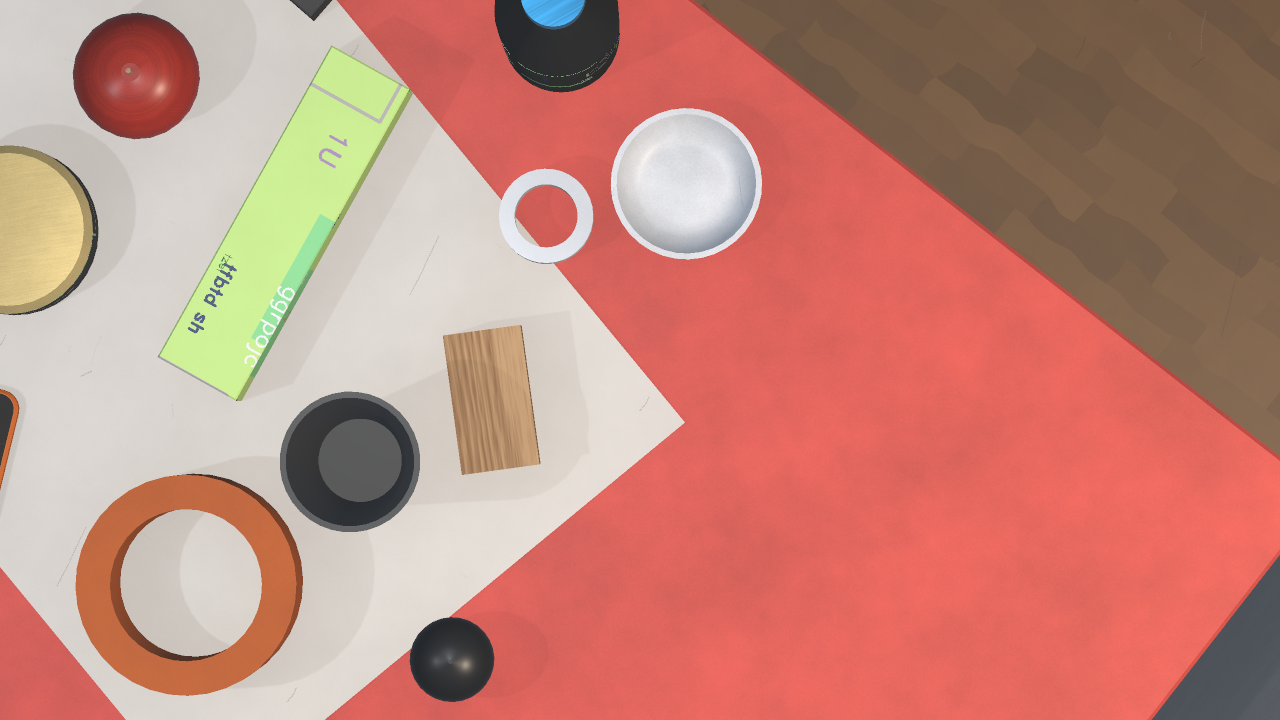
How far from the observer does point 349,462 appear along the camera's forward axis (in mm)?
2459

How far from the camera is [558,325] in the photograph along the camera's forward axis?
2464 millimetres

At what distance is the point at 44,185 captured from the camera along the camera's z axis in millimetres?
2430

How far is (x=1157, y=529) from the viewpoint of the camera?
2464mm

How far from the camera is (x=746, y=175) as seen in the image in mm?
2457

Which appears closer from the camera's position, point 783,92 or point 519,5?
point 519,5

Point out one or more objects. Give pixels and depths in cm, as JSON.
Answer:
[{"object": "ball", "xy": [452, 659], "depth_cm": 241.9}]

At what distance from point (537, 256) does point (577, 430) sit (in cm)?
9.2

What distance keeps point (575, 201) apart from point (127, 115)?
230 mm

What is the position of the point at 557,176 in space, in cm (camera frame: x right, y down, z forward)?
(-4.2, -9.3, 244.6)

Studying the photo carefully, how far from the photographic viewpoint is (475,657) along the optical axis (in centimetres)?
242.4

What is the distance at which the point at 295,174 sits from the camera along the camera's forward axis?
242.7 centimetres

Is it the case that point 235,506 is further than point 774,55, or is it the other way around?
point 774,55

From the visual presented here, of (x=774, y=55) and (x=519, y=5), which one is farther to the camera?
(x=774, y=55)

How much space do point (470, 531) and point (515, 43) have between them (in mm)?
282

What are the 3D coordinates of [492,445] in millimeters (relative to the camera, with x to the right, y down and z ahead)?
(-74, 43, 2436)

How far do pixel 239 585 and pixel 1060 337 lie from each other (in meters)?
0.438

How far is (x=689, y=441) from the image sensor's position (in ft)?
8.087
